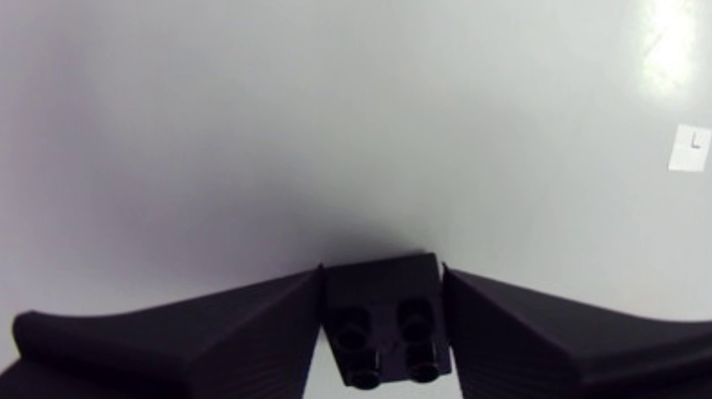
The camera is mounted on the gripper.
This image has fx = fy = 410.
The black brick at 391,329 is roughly 3 cm across.
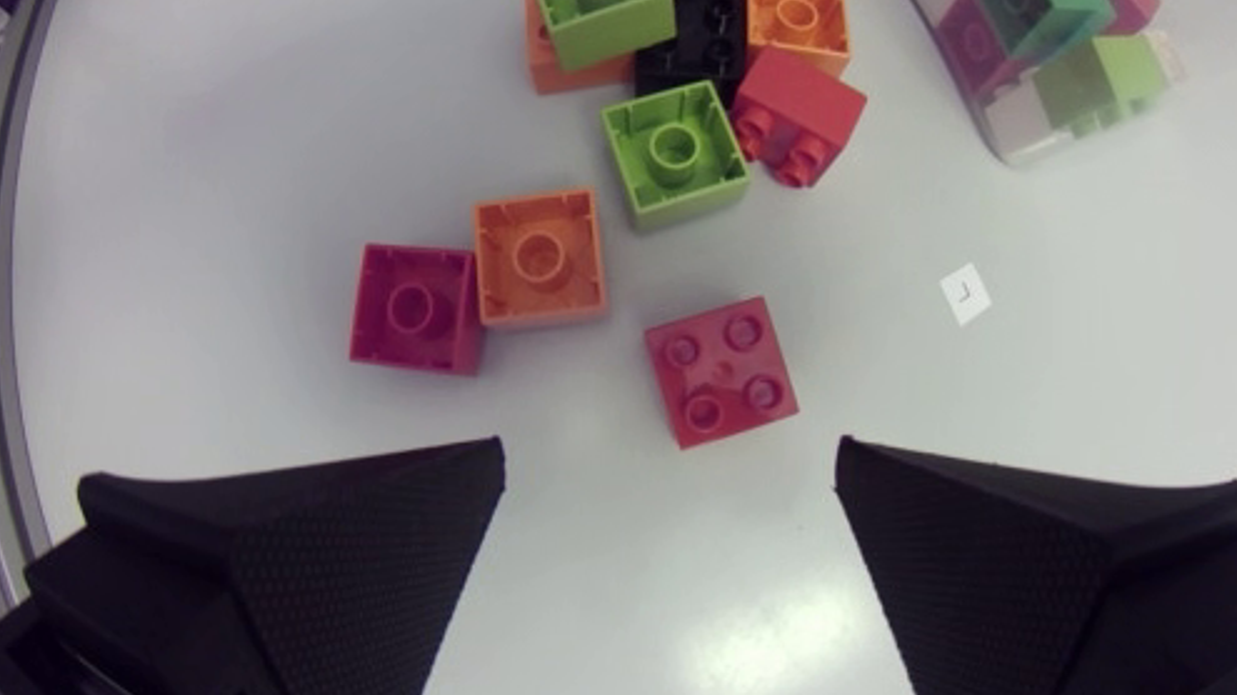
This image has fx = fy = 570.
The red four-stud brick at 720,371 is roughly 3 cm across.
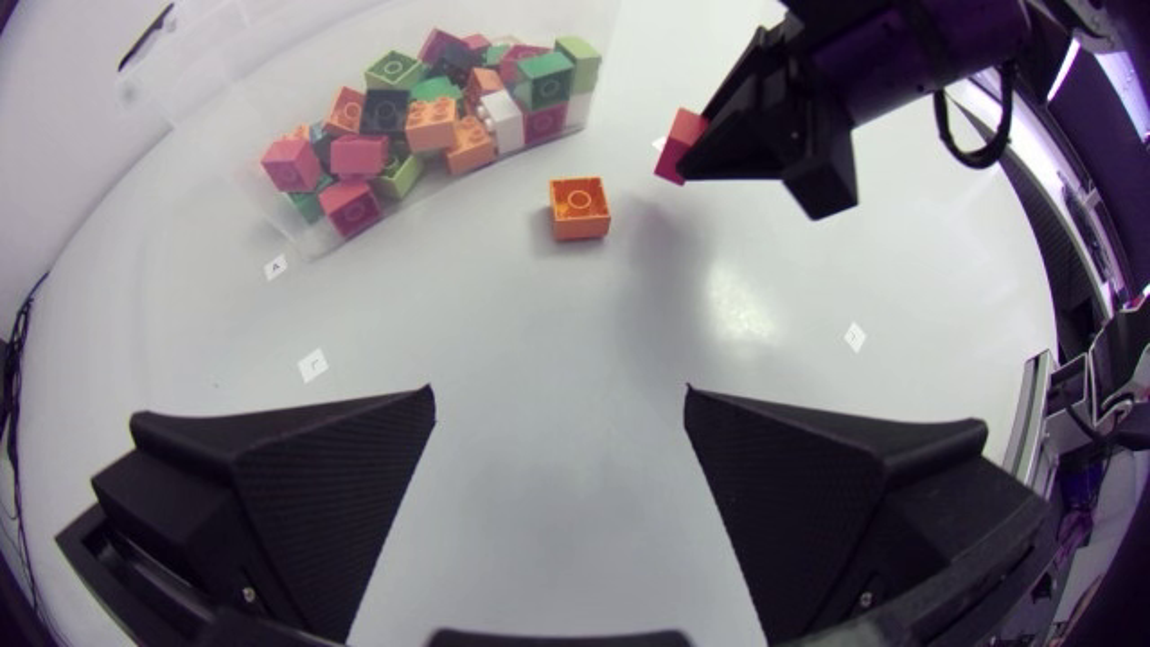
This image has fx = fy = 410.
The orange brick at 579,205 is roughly 3 cm across.
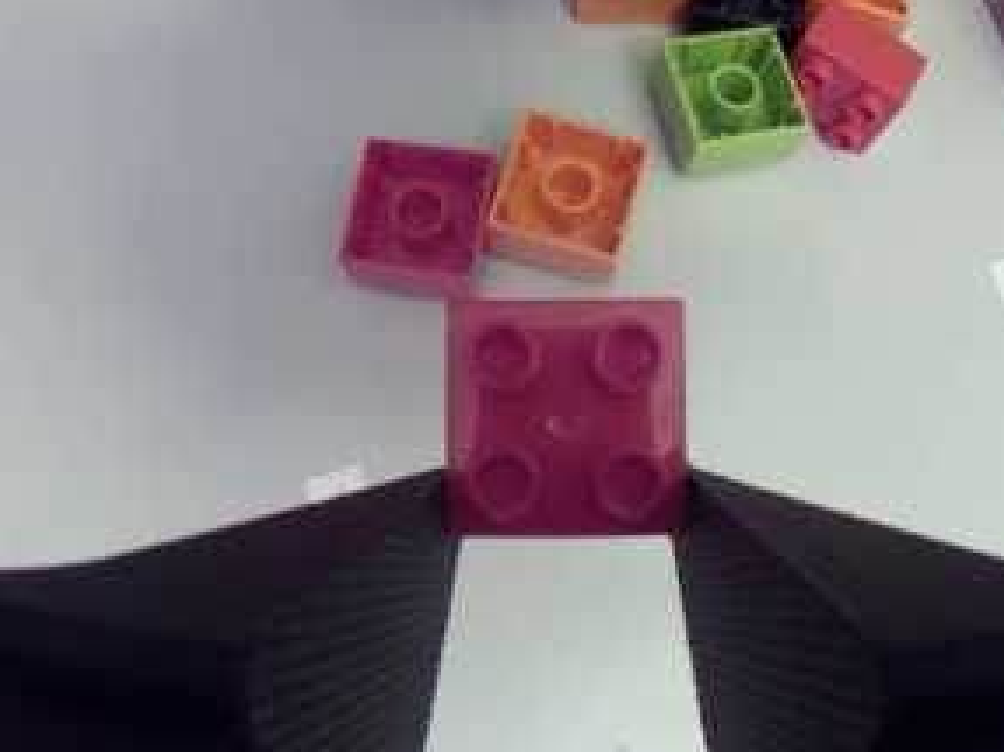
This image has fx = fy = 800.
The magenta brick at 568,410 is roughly 3 cm across.
